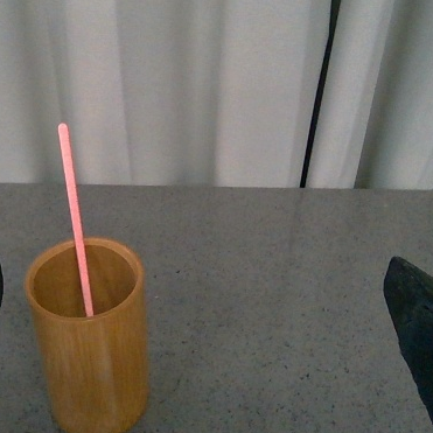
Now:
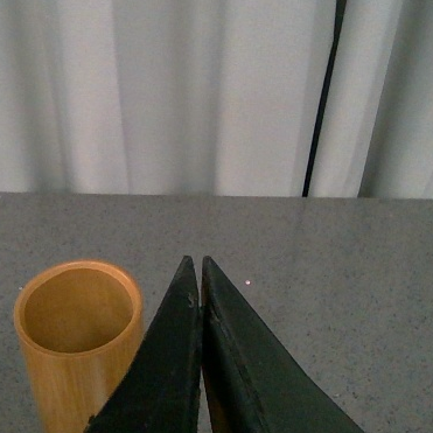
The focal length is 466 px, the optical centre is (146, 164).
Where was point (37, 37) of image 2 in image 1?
[44, 33]
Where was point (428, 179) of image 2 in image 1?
[423, 169]
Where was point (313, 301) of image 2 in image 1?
[308, 284]
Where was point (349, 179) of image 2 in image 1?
[345, 169]
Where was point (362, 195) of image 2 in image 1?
[358, 185]
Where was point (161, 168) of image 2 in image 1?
[163, 160]
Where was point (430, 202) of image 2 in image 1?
[423, 193]
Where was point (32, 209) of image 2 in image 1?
[37, 199]
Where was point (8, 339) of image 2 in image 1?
[16, 318]
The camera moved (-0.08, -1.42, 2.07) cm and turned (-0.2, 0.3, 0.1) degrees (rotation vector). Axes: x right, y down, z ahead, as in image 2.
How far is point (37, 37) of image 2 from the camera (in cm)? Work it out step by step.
Match in image 1: (44, 33)
Lens distortion: small
Corrected for the turn = (44, 33) rotated by (0.2, -0.3, -0.1) degrees = (41, 31)
Shift in y = 31 - 37 = -6 px, too small to triangulate
Estimated depth ≈ 56.2 cm
